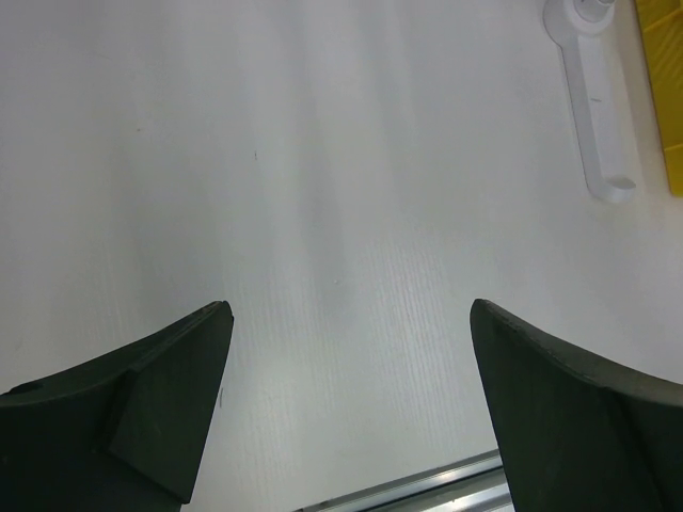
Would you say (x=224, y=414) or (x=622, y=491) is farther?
(x=224, y=414)

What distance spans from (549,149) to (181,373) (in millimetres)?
392

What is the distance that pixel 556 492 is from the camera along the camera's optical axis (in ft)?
0.28

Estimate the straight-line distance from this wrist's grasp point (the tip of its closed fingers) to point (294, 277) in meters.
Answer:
0.18

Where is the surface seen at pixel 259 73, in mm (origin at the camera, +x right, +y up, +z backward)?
(-69, 146, -329)

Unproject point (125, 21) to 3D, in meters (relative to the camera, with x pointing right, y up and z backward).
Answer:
(-0.165, 0.175, -0.306)

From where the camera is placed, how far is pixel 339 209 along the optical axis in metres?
0.34

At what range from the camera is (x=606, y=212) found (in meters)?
0.40

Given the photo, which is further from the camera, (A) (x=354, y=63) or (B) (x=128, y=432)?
(A) (x=354, y=63)

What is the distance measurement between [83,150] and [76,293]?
102 mm

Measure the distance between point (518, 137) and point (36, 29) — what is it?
39.2cm

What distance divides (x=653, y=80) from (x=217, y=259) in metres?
0.47

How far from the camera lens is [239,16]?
1.076 feet

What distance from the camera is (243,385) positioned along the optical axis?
0.31 m

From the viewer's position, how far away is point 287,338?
32.1cm

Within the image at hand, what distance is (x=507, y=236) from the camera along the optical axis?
0.38 m

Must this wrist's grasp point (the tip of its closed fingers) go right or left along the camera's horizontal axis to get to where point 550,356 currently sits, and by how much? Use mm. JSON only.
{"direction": "right", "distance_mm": 44}

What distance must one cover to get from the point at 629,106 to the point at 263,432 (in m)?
0.47

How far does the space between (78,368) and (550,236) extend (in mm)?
389

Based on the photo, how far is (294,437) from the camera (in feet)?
1.04

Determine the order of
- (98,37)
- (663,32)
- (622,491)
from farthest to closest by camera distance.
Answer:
(663,32) → (98,37) → (622,491)

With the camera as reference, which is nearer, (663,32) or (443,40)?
(443,40)

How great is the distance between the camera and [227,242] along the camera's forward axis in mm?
315

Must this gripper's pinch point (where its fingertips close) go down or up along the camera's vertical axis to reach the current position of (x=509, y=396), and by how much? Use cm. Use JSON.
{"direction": "down", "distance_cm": 1.9}

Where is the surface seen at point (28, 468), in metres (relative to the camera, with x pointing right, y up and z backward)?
(-0.046, -0.031, -0.059)

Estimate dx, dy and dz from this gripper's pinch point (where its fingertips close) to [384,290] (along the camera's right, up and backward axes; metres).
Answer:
(0.030, -0.009, -0.194)

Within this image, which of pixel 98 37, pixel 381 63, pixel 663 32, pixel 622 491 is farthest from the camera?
pixel 663 32
